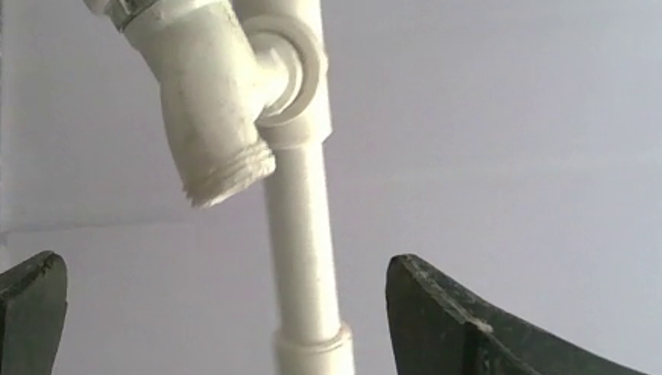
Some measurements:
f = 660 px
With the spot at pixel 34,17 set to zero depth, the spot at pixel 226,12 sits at -0.657 metres.
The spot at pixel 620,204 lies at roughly 0.755 metres from the camera.
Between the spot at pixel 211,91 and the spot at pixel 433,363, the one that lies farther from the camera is the spot at pixel 211,91.
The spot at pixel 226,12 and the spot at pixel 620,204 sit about 0.693 metres from each other.
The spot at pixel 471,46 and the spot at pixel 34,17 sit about 0.548 metres from each other.
